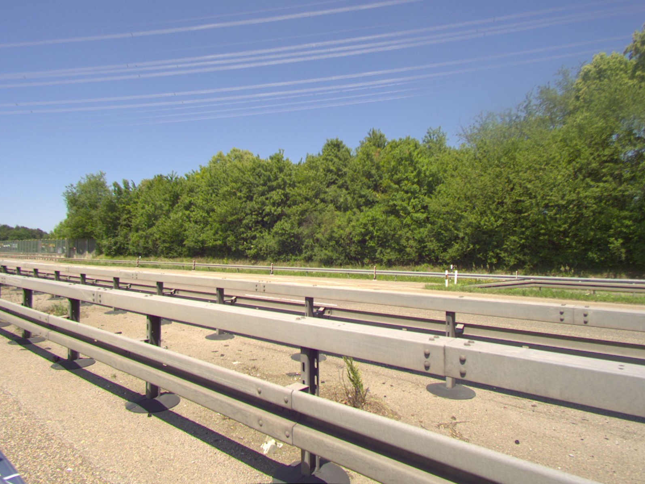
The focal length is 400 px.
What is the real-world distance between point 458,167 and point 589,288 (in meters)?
18.6

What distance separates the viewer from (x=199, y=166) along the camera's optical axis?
62937mm

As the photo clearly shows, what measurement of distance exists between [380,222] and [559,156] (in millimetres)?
14130

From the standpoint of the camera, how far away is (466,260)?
3348 centimetres

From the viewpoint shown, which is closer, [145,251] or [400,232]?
[400,232]

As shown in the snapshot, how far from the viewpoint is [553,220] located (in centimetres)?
2973

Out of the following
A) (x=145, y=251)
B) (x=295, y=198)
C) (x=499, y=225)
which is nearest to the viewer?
(x=499, y=225)

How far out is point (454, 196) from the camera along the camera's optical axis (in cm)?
3263

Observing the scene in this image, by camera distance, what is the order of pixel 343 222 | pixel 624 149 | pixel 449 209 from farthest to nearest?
pixel 343 222 → pixel 449 209 → pixel 624 149

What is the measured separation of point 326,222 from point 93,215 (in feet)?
119

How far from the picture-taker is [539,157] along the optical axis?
29259 millimetres

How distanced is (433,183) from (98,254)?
53144 millimetres

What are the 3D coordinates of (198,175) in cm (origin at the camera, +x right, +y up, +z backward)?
(-1743, 908, -5546)

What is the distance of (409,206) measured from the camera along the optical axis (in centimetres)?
3754

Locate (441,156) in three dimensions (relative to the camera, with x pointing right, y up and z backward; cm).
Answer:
(1075, 753, -3723)

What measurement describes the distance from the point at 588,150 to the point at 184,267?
36740 mm

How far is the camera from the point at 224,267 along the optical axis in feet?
130

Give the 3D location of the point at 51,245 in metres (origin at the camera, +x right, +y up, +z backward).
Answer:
(-46.65, -0.55, -66.49)

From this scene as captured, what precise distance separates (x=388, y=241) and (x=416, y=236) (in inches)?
124

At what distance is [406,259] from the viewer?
116 feet

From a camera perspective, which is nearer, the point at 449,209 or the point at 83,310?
the point at 83,310

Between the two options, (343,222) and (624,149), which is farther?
(343,222)

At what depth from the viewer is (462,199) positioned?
36.6 meters
